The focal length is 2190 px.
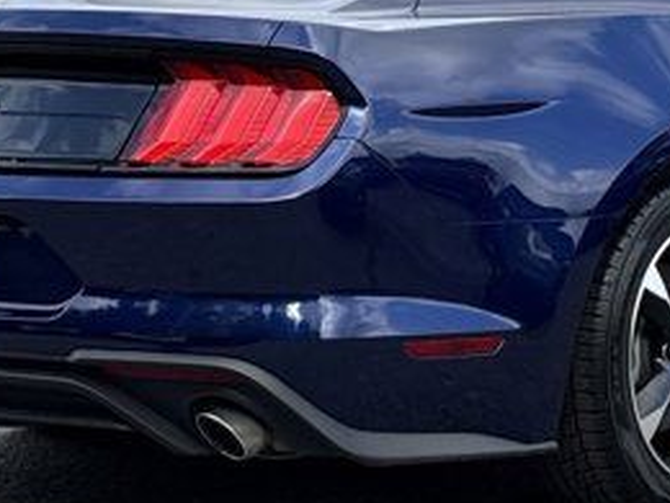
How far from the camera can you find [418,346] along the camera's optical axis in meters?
3.97

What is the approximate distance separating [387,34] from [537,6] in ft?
1.37

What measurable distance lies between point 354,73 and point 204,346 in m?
0.55

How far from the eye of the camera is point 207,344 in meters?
3.90

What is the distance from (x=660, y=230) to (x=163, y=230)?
3.30 ft

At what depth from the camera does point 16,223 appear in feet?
13.4

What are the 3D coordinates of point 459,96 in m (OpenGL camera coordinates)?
(0.23, 0.29, -4.02)

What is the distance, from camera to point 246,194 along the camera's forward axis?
12.7ft

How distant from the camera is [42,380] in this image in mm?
4056

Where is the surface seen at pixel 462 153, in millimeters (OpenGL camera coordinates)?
(233, 179, -3990)

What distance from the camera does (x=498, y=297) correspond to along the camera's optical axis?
4027mm

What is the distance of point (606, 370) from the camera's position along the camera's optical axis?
418cm

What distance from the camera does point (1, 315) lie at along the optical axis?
4107mm

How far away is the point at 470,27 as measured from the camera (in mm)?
4138

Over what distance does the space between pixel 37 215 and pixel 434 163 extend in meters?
0.73

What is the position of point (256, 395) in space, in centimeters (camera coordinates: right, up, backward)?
(-14, -25, -391)

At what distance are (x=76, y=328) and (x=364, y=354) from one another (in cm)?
53

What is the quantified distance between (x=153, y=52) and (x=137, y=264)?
1.28 feet
